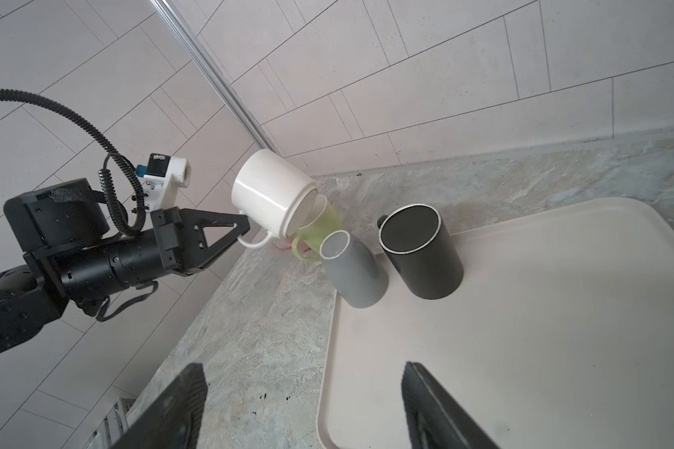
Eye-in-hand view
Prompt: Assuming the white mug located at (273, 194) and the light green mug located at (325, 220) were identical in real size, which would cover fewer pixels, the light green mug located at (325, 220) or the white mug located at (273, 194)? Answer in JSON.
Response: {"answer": "the light green mug"}

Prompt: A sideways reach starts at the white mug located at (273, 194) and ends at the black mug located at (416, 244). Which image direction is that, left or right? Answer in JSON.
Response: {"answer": "right"}

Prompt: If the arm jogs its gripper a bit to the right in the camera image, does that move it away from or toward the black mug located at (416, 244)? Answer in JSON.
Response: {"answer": "toward"}

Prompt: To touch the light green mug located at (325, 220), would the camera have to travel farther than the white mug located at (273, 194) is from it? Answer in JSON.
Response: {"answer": "yes"}

